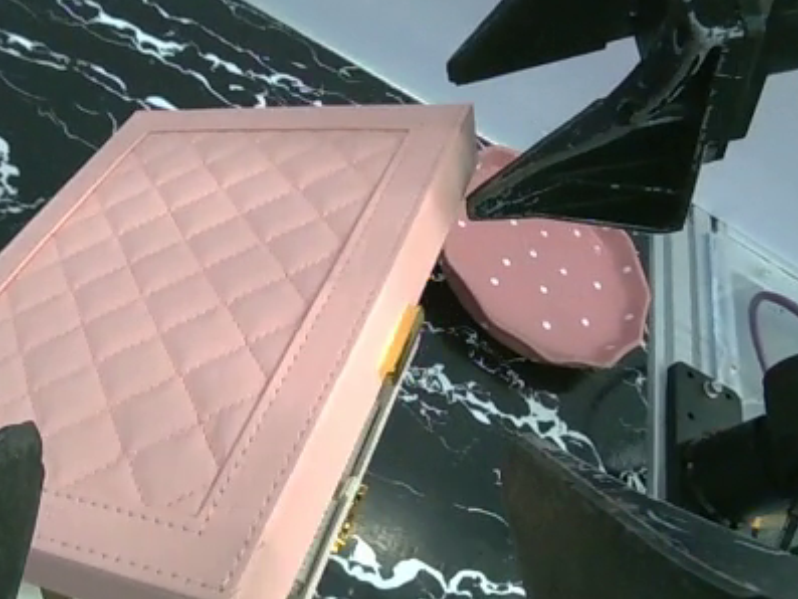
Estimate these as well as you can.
Distance of the pink box near 197,320 from the lens? Give it in meters.
0.266 m.
With a tolerance of 0.03 m, is the gripper pointed at the pink box near 197,320? Return a boolean.
False
